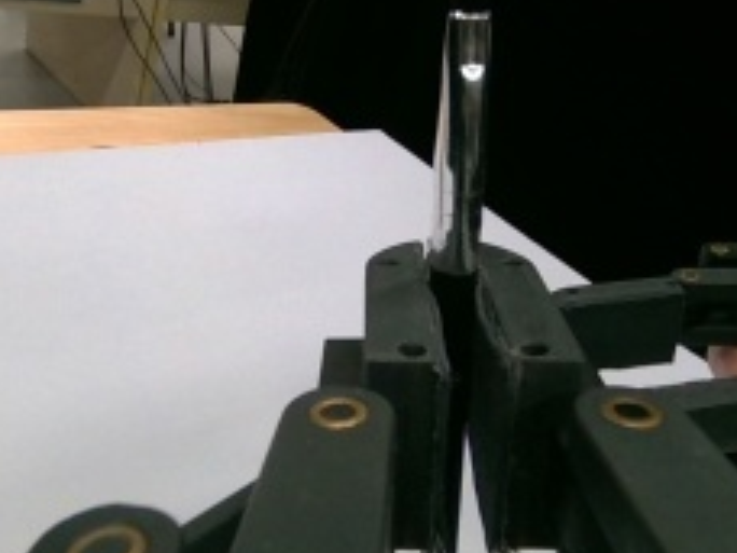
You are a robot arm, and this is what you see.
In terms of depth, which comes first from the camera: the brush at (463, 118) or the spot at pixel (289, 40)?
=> The brush at (463, 118).
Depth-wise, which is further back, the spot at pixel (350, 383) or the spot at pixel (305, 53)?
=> The spot at pixel (305, 53).
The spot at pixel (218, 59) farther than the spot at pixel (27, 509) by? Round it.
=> 1.70 m.
